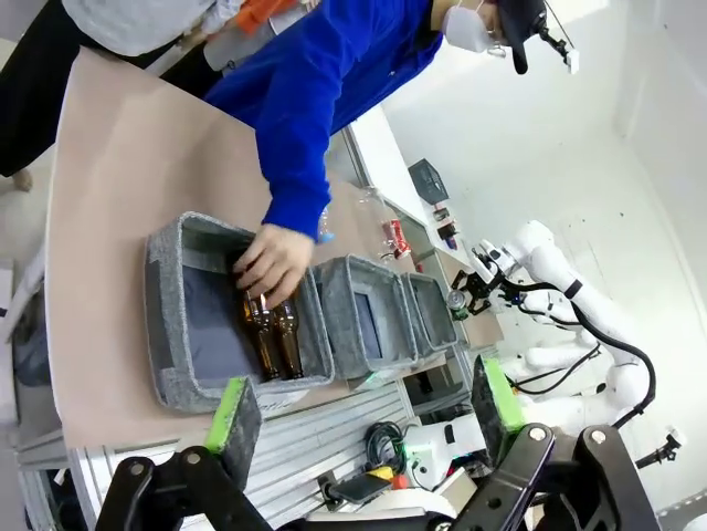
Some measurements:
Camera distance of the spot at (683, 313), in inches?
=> 90.8
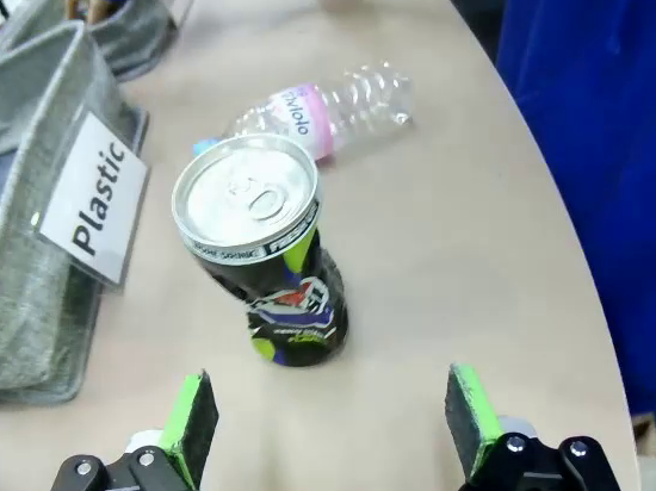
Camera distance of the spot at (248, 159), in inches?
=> 6.3
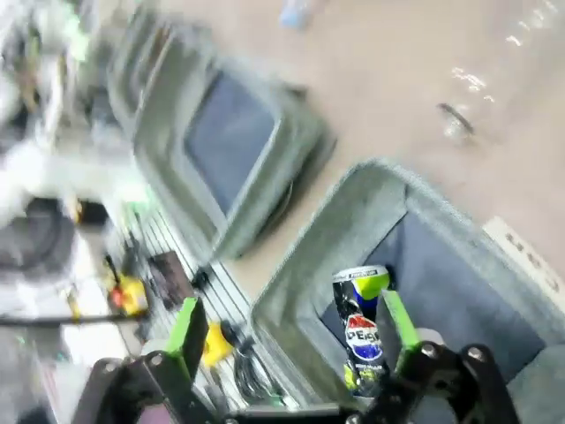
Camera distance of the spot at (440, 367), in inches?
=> 3.3
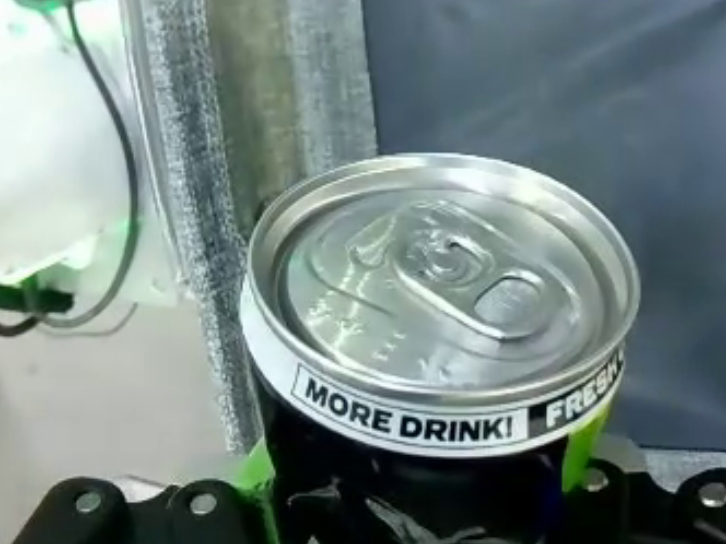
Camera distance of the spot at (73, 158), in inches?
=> 18.9
